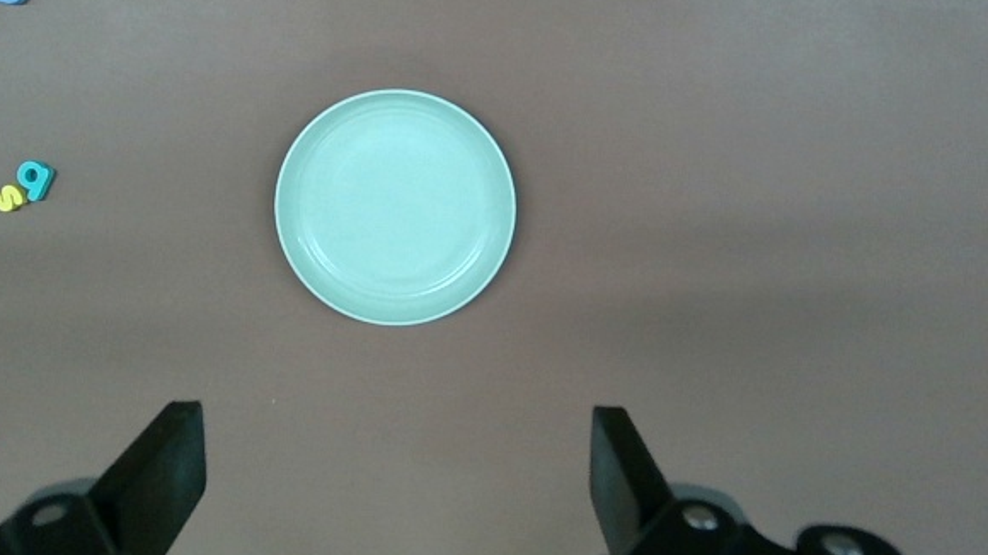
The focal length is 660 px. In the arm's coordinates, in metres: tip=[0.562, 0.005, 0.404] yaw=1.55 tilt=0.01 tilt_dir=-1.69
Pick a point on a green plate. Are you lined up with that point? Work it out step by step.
Green plate: pixel (396, 188)
Where the gripper would land: (434, 197)
Error right in the picture ≈ -0.032 m
Error up in the picture ≈ 0.008 m
Picture right, in the arm's axes = (cos(yaw), sin(yaw)) = (cos(1.55), sin(1.55)) = (0.021, 1.000)
Picture up, in the arm's axes = (-sin(yaw), cos(yaw)) = (-1.000, 0.021)
Move = error right × picture right + error up × picture up = -0.032 × (0.021, 1.000) + 0.008 × (-1.000, 0.021) = (-0.009, -0.032) m
New position = tip + move = (0.562, 0.005) + (-0.009, -0.032) = (0.553, -0.027) m
Distance to move = √((-0.009)² + (-0.032)²) = 0.033 m
Lined up (within 0.02 m)? 0.033 ≥ 0.02, so no
